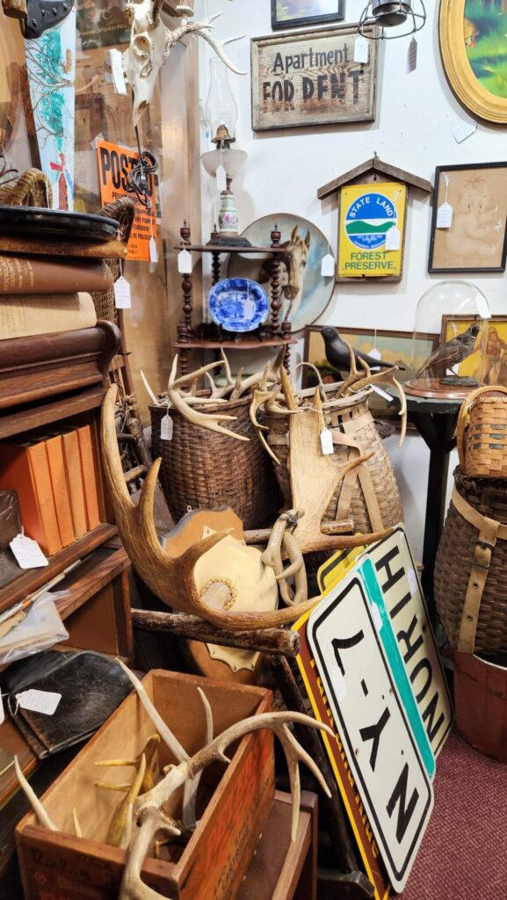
the decorative horse plate at pixel x=292, y=265/the wooden stick at pixel x=217, y=635 closer to camera: The wooden stick.
the deer antler at pixel x=160, y=562/the wicker pack basket at pixel x=349, y=443 closer to camera: The deer antler.
point x=374, y=462/the leather-bound book at pixel x=60, y=489 closer to camera: The leather-bound book at pixel x=60, y=489.
point x=47, y=753/point x=445, y=271 closer to camera: Point x=47, y=753.
point x=189, y=488 depth from viewpoint: 2.22 m.
line length point x=189, y=488 to the leather-bound book at pixel x=60, y=489: 0.91 m.
